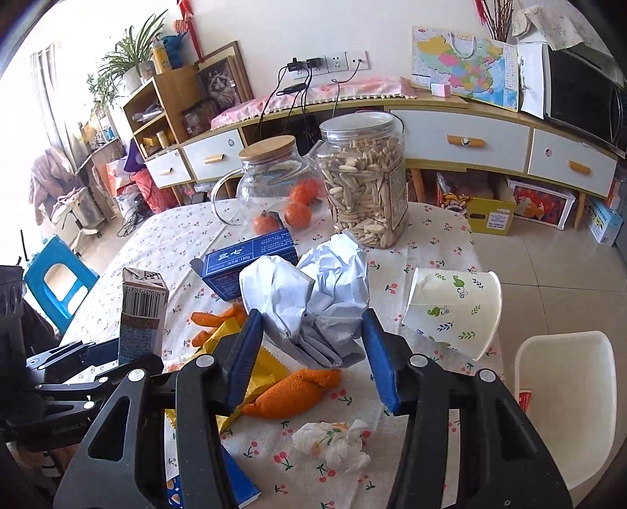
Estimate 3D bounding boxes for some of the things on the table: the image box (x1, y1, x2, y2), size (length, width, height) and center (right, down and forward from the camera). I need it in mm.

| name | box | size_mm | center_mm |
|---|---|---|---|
| white paper cup | [402, 268, 502, 361] | [84, 68, 53] | [122, 51, 182] |

